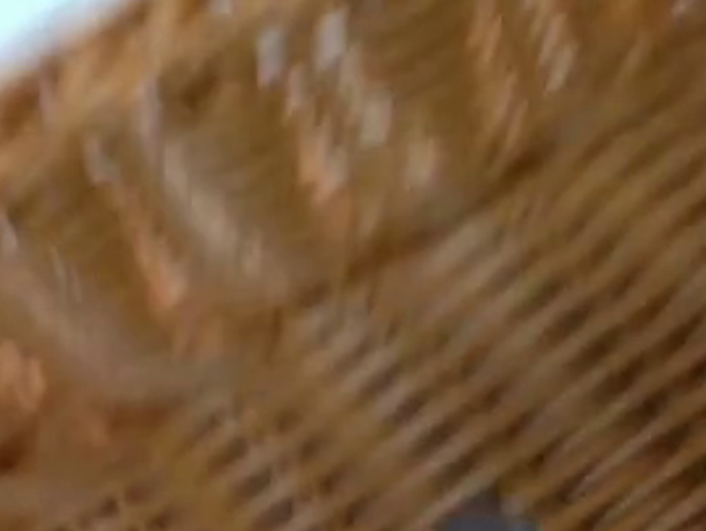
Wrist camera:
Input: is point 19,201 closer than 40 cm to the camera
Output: Yes
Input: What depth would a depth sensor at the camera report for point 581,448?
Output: Approximately 22.4 cm
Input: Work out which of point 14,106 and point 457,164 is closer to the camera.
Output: Point 14,106
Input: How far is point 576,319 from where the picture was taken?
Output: Approximately 22.8 cm
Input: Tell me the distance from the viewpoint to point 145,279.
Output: Approximately 20.7 cm
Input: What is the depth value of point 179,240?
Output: Approximately 20.5 cm
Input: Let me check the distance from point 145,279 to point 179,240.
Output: Approximately 0.7 cm
